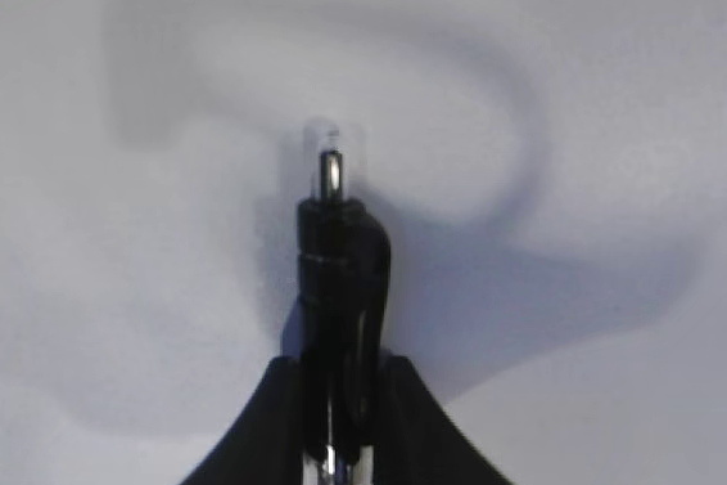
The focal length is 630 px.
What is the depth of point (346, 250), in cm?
10.5
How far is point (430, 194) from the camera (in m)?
0.111
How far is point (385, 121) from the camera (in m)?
0.107
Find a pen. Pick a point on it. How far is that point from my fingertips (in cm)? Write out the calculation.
Where the fingertips would meet: pixel (335, 375), depth: about 12.1 cm
Pen: pixel (343, 242), depth: about 10.5 cm
Ahead = object depth - fingertip depth = 10.5 - 12.1 = -1.6 cm
Right of the fingertips: about 0.1 cm
Down from the fingertips: about -2.6 cm
Total distance = sqrt(ahead^2 + right^2 + down^2) = sqrt((-1.6)^2 + 0.1^2 + (-2.6)^2) = 3.1 cm
